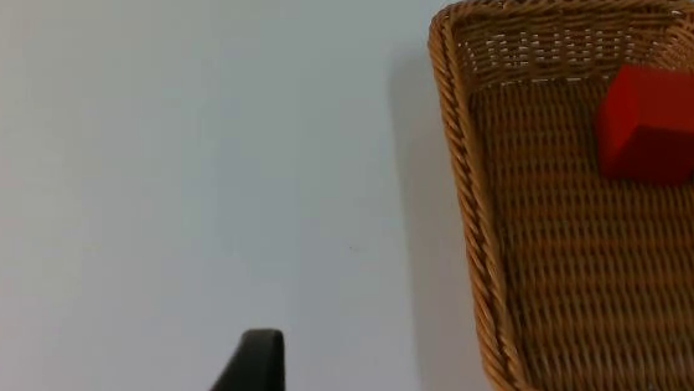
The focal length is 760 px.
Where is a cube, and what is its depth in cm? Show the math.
Position in the image: (647, 123)
Endpoints: (645, 67), (645, 181)
Size in the image = 181 - 67 = 114 px
Actual size ≈ 7.0 cm
Depth = focal length * actual size / size in the image = 760 * 7.0 / 114 = 46.7 cm
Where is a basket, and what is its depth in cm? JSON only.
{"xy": [467, 171], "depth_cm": 42.8}
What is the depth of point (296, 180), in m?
0.511
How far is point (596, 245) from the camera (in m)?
0.453
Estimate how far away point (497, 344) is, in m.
0.359
